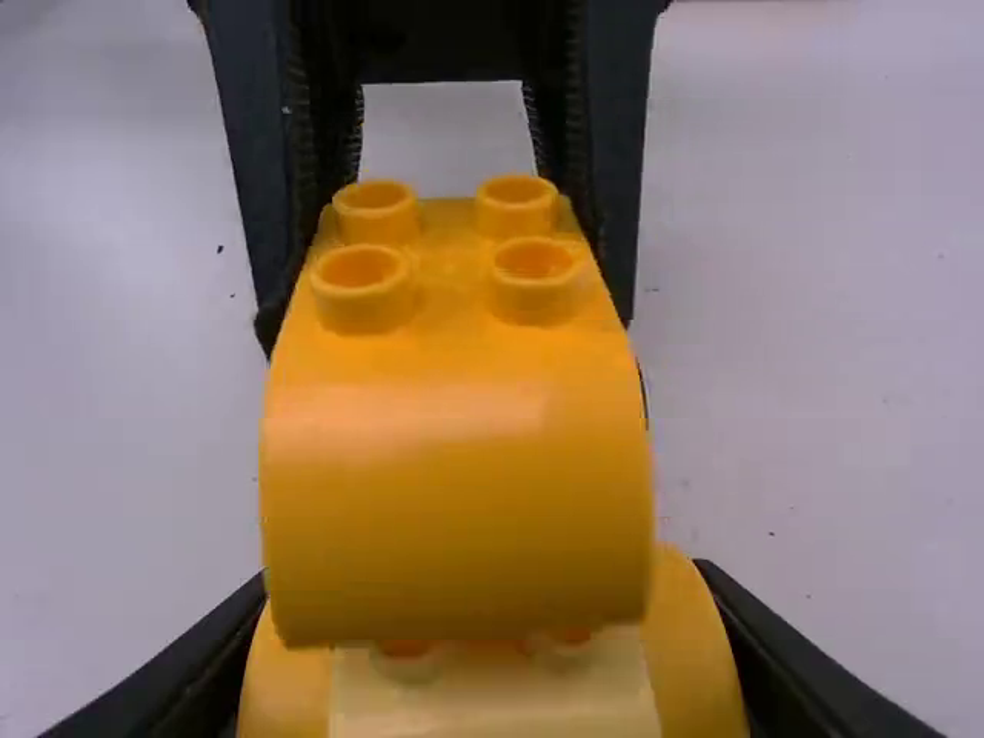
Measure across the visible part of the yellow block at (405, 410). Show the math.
Physical span ~ 3.3 cm
Edges: (265, 417), (640, 400)
Apparent span = sqrt((640 - 265)**2 + (417 - 400)**2) = 375 px
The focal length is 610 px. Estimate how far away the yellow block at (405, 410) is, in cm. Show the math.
Distance from the camera = focal length * physical span / apparent span = 610 * 3.3 / 375 = 5.4 cm
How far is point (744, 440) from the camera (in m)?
0.13
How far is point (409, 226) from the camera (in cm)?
7.5
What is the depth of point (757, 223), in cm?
18.4
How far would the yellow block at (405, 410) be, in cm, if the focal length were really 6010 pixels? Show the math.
Distance from the camera = focal length * physical span / apparent span = 6010 * 3.3 / 375 = 52.9 cm
